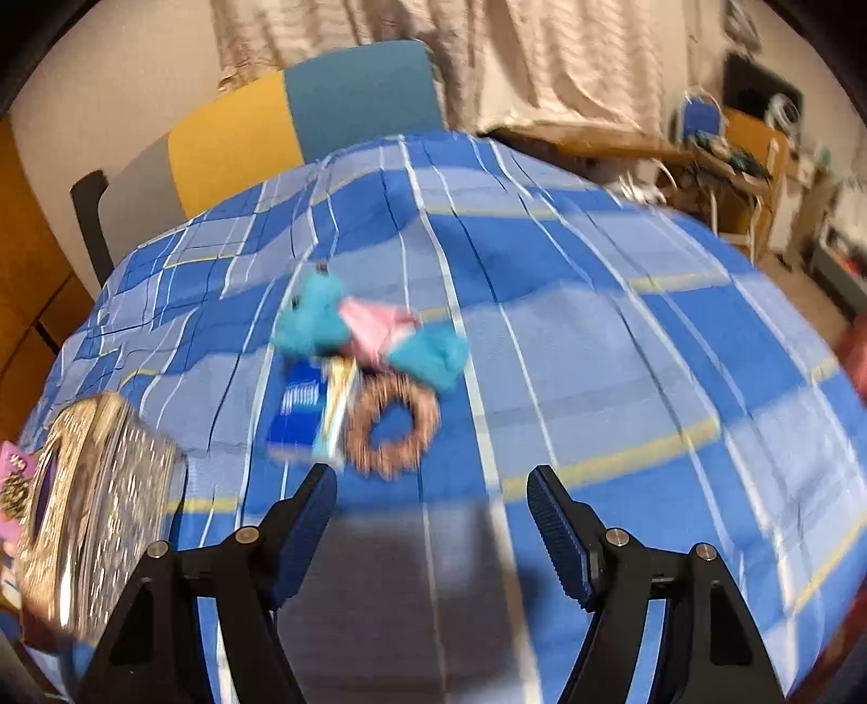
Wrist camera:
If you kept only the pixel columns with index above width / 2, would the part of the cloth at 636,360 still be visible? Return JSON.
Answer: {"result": "yes"}
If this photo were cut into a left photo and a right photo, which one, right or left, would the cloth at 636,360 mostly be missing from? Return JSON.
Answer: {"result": "left"}
